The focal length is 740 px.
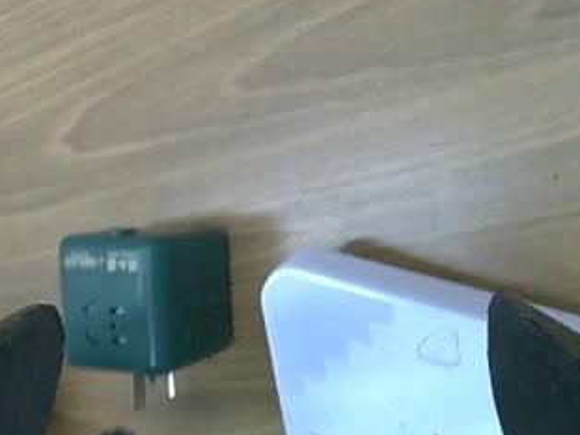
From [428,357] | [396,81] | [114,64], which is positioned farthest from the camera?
[114,64]

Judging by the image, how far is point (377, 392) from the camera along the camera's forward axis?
0.27m

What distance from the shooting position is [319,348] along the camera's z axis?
27.3cm

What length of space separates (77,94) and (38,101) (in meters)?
0.03

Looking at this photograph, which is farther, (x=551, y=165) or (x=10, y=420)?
(x=551, y=165)

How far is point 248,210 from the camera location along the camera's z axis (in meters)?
0.34

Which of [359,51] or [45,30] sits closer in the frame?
[359,51]

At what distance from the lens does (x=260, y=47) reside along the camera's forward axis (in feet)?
1.08

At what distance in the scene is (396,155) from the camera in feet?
0.99

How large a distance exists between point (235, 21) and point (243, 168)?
6.6cm

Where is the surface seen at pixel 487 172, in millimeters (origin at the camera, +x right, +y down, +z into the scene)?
(76, -17, 285)

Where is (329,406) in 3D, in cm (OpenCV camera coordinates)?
(1.5, 7.1, 27.7)

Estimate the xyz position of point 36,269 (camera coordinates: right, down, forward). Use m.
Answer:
(-0.138, 0.028, 0.403)

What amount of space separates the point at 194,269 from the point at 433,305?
0.11m

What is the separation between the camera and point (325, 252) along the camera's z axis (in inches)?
11.25

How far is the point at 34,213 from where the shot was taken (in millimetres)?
400

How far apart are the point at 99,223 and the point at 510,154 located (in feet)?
0.68

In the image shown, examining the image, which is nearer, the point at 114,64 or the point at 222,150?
the point at 222,150

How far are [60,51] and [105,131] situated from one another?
5.1cm

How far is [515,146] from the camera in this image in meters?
0.28

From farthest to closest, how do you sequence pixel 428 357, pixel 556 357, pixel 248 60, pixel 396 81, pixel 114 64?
pixel 114 64 → pixel 248 60 → pixel 396 81 → pixel 428 357 → pixel 556 357

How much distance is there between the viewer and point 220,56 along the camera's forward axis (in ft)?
1.11

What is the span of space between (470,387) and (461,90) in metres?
0.11
